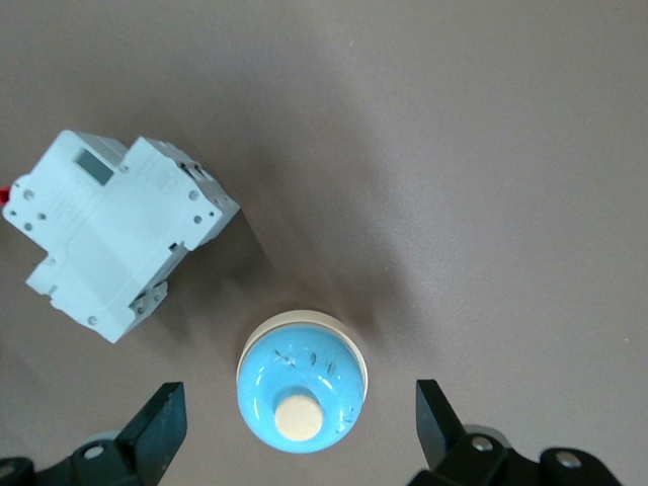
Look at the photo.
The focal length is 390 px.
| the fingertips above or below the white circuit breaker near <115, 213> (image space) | below |
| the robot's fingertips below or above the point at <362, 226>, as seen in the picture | below |
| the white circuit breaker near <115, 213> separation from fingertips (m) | 0.10 |
